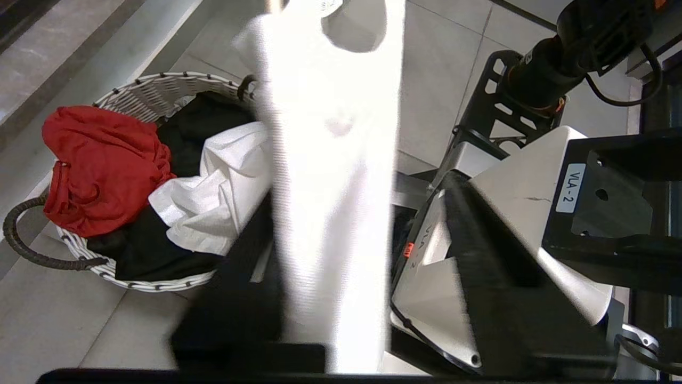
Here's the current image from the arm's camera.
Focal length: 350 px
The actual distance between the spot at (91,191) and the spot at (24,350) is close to 61.7 cm.
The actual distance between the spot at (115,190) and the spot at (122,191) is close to 0.8 cm.
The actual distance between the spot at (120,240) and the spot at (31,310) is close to 52.2 cm.
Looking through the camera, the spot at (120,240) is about 55.4 cm away.
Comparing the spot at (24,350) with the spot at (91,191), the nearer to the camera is the spot at (91,191).
